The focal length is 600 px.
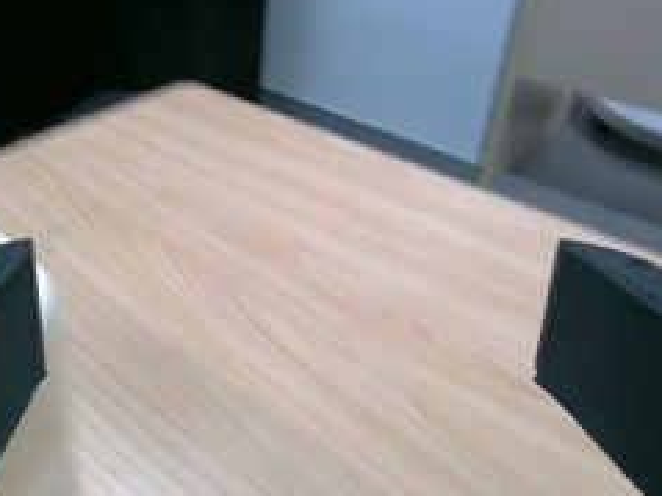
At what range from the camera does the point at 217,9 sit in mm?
1545

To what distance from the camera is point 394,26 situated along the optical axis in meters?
1.623

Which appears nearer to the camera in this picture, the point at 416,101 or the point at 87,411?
the point at 87,411

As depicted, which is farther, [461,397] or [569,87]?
[569,87]

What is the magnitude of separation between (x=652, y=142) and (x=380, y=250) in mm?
1697

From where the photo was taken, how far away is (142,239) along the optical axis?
0.439 metres

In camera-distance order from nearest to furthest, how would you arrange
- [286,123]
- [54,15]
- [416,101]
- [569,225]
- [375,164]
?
[569,225]
[375,164]
[286,123]
[54,15]
[416,101]

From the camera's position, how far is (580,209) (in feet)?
5.434

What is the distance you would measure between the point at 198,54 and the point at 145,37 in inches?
6.14

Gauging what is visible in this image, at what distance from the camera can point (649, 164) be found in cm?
187.5

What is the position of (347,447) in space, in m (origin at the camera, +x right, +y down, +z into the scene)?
(0.007, 0.102, 0.315)

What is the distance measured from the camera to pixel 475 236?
476 mm

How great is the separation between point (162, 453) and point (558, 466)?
19.7cm

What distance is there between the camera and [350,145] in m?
0.583

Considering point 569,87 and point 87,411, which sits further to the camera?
point 569,87

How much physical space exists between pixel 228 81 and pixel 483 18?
680mm

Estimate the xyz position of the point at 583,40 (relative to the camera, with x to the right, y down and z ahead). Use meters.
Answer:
(0.547, -0.460, 1.409)

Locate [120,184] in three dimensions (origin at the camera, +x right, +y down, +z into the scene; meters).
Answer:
(-0.182, -0.055, 0.498)

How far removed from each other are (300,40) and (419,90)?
405 millimetres

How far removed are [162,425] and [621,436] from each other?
0.264m

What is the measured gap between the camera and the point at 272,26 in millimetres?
1837

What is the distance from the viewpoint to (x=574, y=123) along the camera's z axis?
207.5 centimetres

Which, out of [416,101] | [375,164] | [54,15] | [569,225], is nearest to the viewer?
[569,225]
